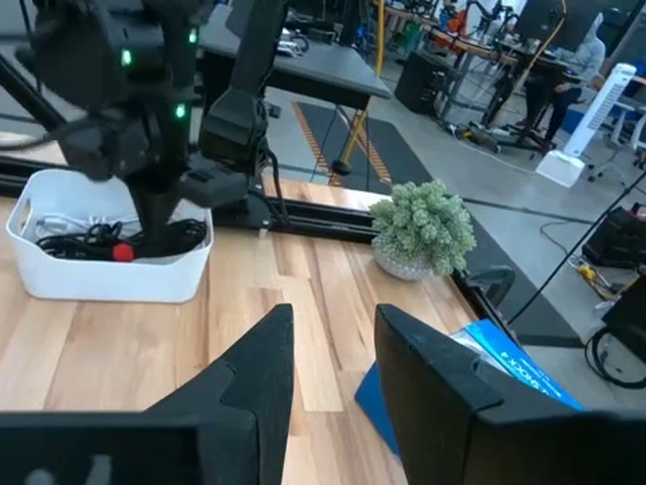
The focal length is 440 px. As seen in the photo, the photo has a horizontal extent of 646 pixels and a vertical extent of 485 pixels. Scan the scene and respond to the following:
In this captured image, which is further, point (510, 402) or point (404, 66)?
point (404, 66)

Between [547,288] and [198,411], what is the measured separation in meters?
2.88

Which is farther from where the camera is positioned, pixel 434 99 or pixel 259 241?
pixel 434 99

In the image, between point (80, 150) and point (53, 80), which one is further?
point (80, 150)

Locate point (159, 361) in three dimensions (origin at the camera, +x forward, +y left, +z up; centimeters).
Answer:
(42.2, 16.3, -11.8)

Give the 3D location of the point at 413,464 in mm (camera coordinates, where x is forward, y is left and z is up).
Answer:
(81, -17, -41)

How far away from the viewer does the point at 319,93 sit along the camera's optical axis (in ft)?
3.34

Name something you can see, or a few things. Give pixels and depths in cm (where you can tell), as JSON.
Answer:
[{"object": "person", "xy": [590, 55], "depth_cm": 425.6}, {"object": "red tie", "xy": [121, 251]}, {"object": "white tray", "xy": [113, 276], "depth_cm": 43.0}, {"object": "small potted plant", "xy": [423, 229], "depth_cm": 58.4}]

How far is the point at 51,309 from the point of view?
43.0cm

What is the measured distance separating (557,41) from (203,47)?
4348mm

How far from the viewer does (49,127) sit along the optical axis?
51.0 cm

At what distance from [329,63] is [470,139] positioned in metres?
3.95

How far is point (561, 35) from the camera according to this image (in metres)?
4.16

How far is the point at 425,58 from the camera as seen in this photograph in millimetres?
4803

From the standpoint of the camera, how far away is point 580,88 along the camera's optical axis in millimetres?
4459

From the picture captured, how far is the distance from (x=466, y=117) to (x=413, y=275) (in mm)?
4757

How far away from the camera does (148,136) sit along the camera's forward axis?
346 mm

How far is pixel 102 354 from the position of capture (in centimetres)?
40.7
